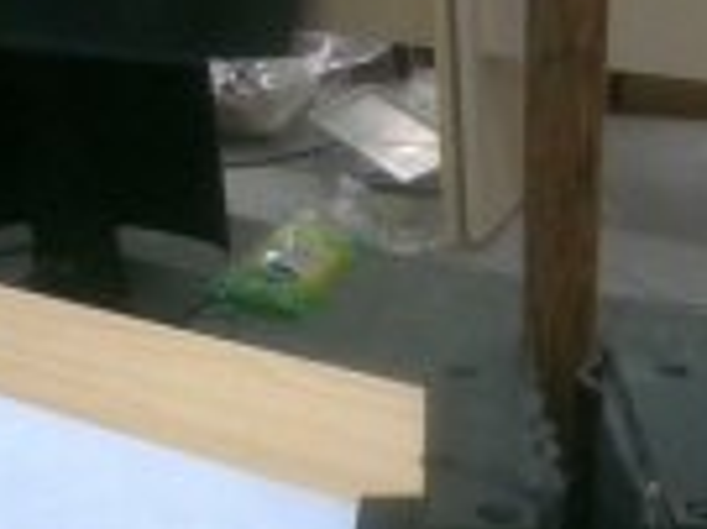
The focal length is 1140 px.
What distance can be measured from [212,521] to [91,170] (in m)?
1.277

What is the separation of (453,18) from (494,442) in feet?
5.405

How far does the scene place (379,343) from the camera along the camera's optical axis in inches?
64.90

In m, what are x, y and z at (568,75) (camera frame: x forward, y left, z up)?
(0.077, -0.015, 0.013)

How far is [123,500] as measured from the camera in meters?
0.406

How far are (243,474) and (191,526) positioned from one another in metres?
0.029

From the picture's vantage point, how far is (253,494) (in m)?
0.399

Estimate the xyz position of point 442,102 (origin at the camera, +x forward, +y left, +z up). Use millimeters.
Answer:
(1762, -140, 246)

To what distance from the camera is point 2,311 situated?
22.37 inches

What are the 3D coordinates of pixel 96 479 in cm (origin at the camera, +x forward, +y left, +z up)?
(41.7, 9.2, -7.8)

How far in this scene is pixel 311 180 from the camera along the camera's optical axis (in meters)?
2.137

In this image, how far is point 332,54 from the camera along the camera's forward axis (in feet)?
8.129

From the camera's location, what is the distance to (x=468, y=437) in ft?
0.265

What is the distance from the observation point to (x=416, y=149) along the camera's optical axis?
2.045 meters

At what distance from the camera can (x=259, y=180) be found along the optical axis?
7.117 feet
